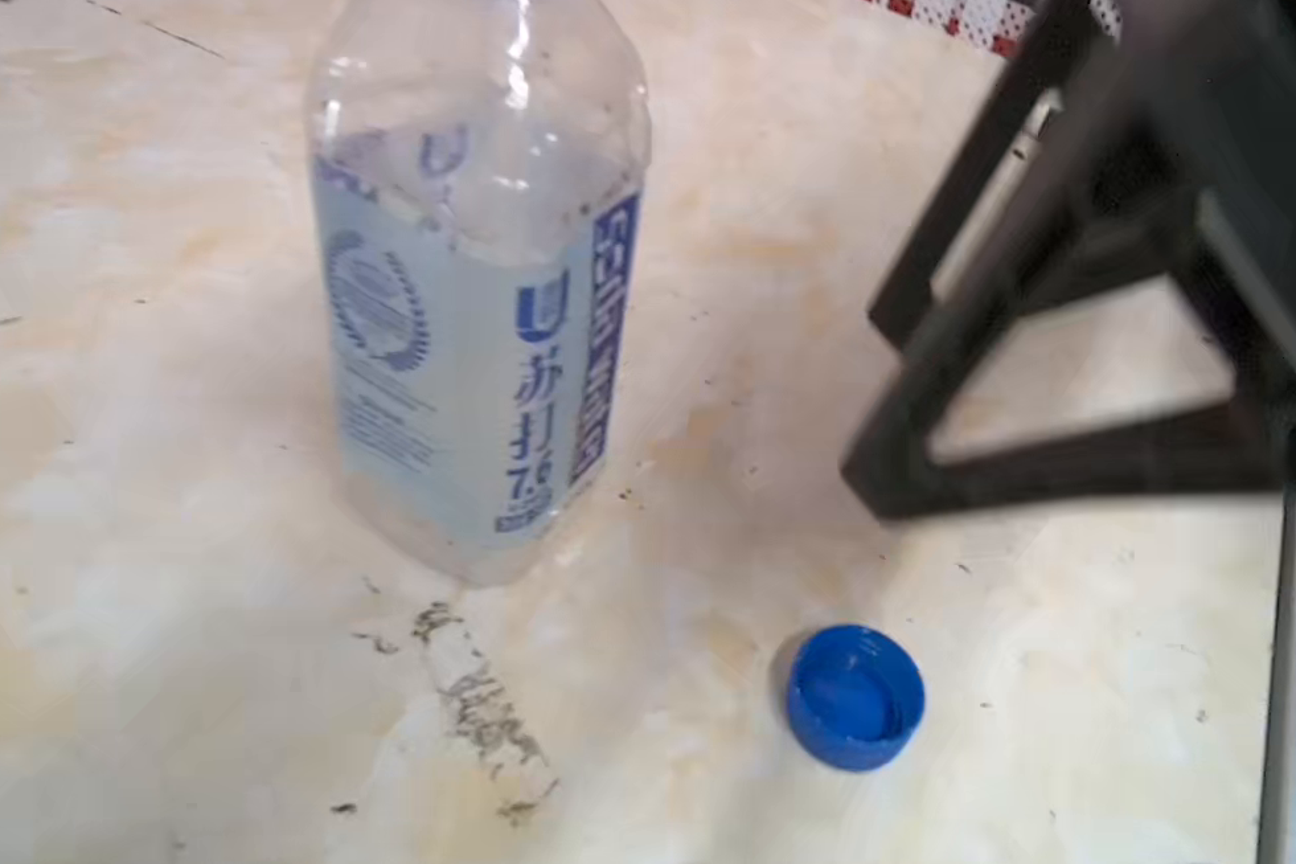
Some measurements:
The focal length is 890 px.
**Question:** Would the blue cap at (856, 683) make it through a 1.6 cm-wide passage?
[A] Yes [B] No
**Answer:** B

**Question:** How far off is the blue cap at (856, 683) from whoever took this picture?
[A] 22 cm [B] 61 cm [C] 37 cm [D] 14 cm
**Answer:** A

